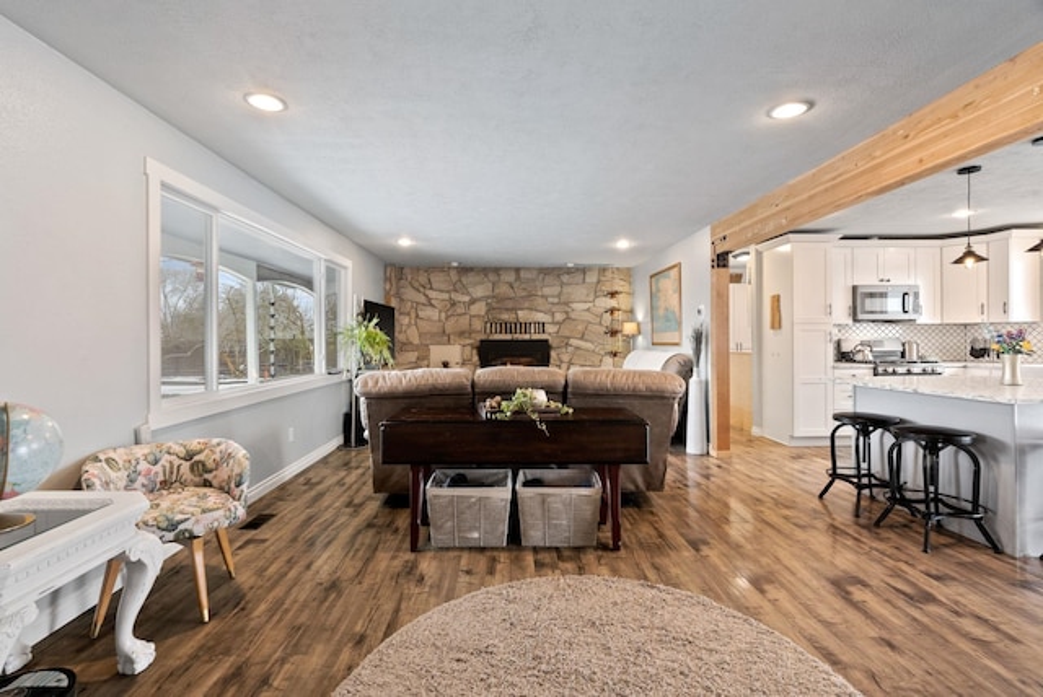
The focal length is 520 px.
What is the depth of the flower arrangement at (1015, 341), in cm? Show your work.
Endpoints: (993, 343), (1032, 344)
Physical size ≈ 23.3 cm
Size in the image = √((1032 - 993)² + (344 - 343)²) = 39 px
Distance = focal length × physical size / size in the image = 520 × 23.3 / 39 = 310.7 cm
